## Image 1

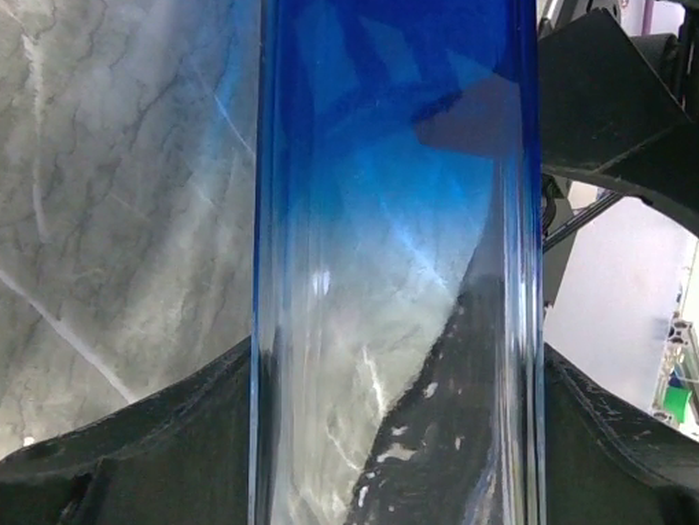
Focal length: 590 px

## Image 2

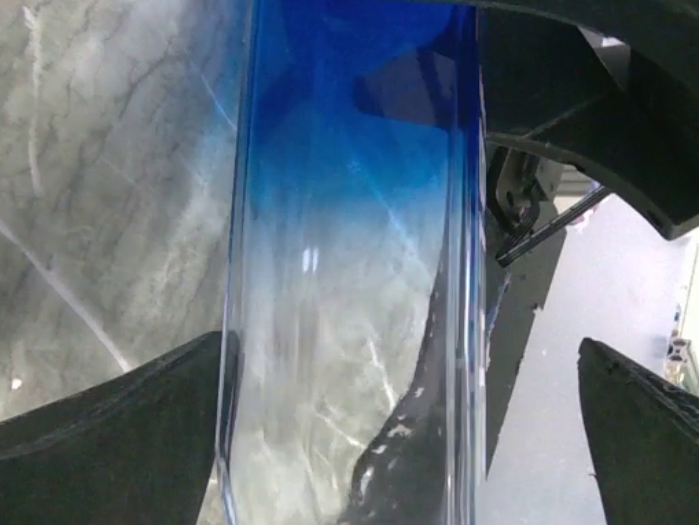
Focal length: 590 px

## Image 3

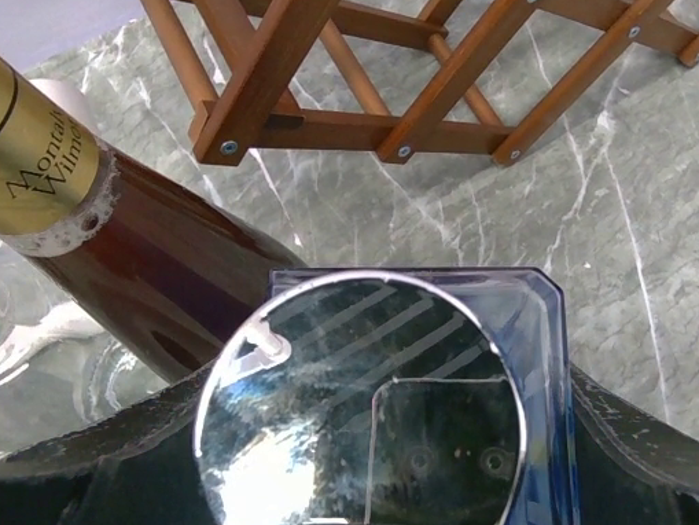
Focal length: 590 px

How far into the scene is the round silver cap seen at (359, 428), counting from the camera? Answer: About 3.6 inches.
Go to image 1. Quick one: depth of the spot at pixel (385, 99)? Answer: About 4.9 inches.
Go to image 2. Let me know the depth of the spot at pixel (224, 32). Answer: About 8.1 inches.
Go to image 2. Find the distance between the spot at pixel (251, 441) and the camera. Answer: About 5.4 inches.
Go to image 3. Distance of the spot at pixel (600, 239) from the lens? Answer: About 14.8 inches.
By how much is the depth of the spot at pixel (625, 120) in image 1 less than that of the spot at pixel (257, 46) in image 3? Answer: 2.1 inches.
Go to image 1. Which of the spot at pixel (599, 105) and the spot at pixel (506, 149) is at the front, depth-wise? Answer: The spot at pixel (506, 149).
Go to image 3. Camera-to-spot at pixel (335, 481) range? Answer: About 3.5 inches.
